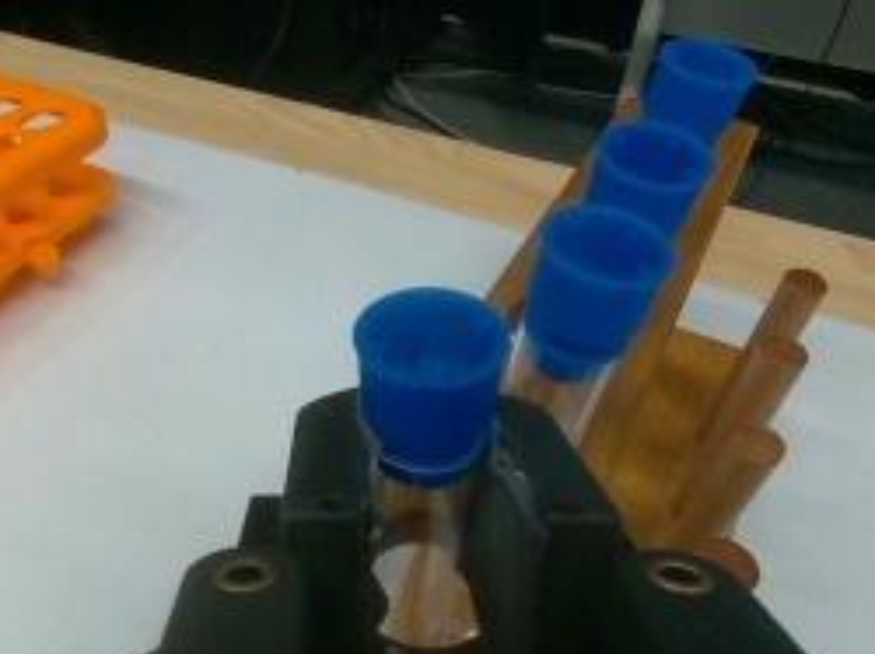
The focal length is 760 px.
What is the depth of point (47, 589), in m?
0.202
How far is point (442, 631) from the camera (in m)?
0.093
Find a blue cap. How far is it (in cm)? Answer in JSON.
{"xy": [603, 267], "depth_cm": 8.1}
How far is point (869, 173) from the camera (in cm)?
155.5
